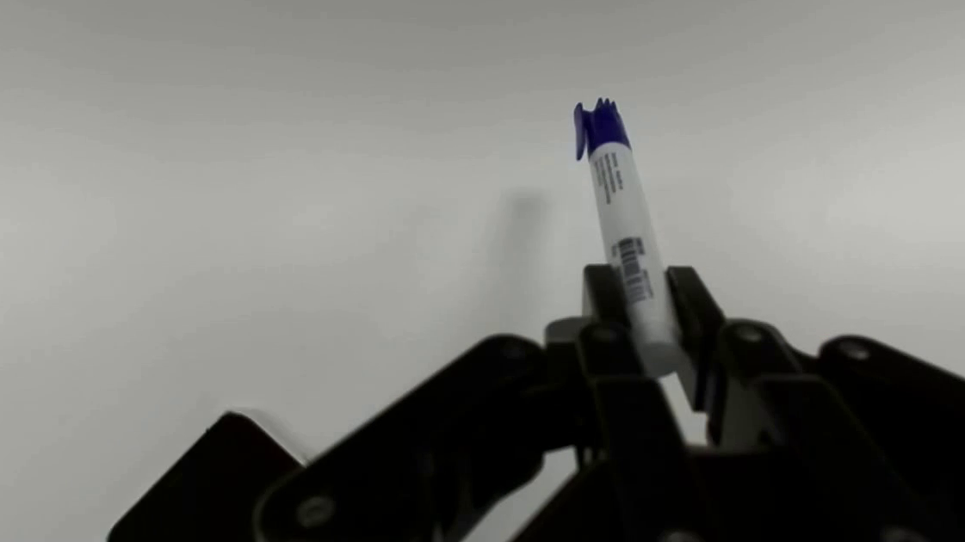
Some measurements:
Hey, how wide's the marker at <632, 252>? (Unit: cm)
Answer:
It's about 1.4 centimetres across.
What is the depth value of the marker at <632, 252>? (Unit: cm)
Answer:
16.6 centimetres or so.
